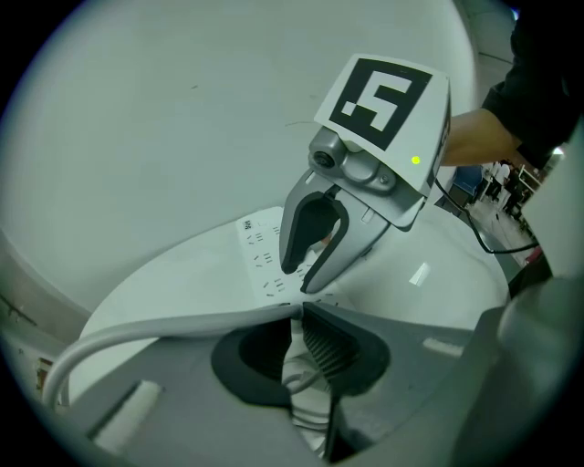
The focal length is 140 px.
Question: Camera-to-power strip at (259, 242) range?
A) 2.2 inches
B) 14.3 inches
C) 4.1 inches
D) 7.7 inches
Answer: D)

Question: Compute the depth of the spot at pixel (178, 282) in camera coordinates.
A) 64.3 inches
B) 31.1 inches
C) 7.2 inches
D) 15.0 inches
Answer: C)

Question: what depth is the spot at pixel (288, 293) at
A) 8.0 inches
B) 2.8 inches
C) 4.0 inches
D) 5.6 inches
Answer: D)

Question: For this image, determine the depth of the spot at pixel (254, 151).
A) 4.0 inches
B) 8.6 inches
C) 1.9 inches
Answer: B)

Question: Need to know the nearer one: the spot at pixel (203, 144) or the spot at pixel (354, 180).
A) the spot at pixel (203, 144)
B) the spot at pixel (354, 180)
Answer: B)

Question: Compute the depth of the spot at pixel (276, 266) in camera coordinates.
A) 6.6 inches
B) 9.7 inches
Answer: A)

